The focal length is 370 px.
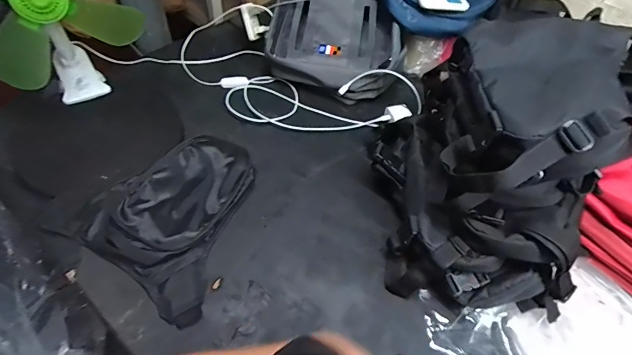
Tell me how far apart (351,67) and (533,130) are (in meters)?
0.452

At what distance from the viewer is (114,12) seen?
68.2cm

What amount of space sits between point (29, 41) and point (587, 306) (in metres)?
1.008

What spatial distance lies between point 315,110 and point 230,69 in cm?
22.4

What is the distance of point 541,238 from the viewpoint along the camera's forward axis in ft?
1.515

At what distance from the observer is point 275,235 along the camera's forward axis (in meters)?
0.624

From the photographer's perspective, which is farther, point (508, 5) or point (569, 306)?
point (508, 5)

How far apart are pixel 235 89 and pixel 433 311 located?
59.5 centimetres

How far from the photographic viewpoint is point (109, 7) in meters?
0.655

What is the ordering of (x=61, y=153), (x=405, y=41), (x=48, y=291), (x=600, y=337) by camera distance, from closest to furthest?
1. (x=600, y=337)
2. (x=48, y=291)
3. (x=61, y=153)
4. (x=405, y=41)

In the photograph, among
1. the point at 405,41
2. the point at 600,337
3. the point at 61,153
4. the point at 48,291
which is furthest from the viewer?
the point at 405,41

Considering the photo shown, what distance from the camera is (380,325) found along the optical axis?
538 millimetres

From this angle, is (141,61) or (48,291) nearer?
(48,291)

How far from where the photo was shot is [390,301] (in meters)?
0.560

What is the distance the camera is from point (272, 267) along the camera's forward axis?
0.586m

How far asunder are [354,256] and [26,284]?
0.614 m

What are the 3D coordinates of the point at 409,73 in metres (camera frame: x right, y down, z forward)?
(0.224, -0.247, 0.889)

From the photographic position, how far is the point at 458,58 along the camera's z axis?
1.955ft

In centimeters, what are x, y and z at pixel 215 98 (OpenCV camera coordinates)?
(-21.5, -16.9, 80.8)

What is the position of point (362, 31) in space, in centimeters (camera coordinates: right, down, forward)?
(10.6, -32.7, 83.9)

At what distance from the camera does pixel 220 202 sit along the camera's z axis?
62.0cm

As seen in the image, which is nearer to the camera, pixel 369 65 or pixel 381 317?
pixel 381 317

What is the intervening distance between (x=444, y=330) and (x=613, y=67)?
1.359 ft
